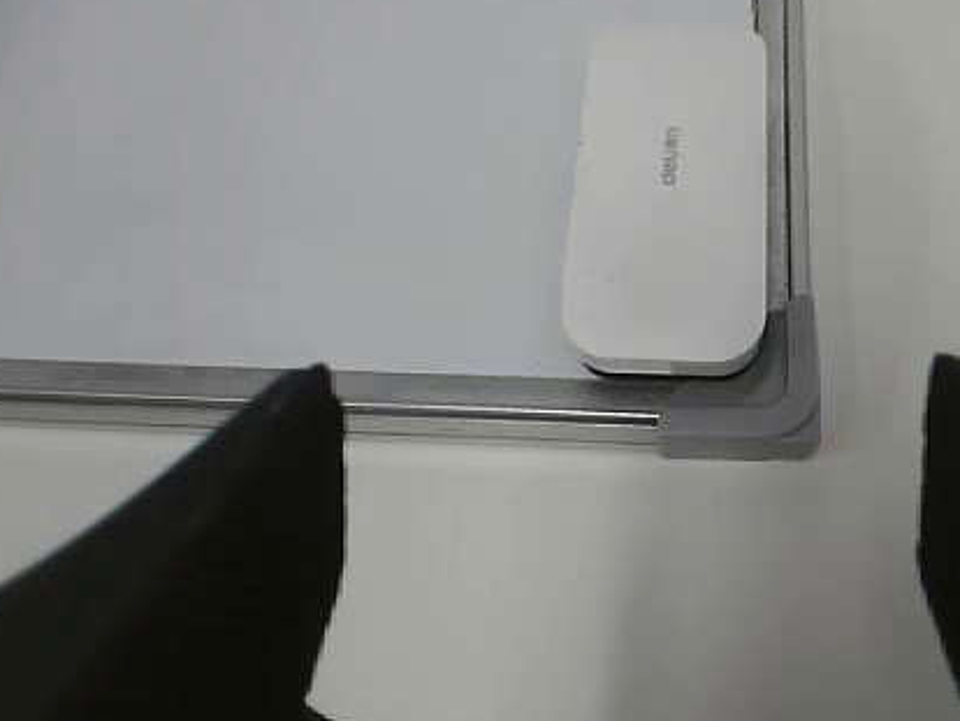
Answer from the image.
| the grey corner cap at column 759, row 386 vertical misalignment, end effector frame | 11.2 centimetres down |
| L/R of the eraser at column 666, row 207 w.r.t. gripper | right |
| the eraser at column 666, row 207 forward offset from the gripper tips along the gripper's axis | 22.3 centimetres |
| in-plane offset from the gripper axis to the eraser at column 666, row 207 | 1.6 centimetres right, then 7.5 centimetres down |
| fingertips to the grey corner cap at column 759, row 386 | 21.5 centimetres |
